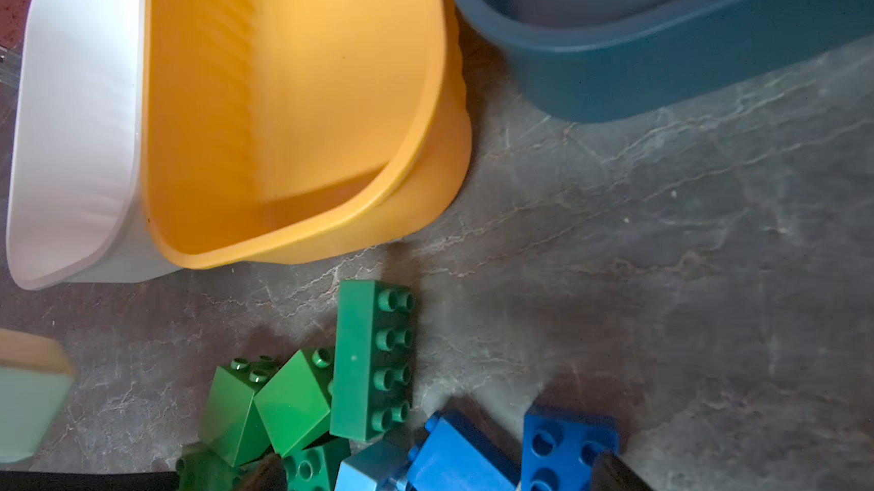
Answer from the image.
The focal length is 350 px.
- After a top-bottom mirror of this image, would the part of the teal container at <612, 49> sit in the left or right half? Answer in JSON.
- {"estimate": "right"}
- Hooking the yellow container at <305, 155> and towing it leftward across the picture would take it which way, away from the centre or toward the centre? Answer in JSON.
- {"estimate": "away from the centre"}
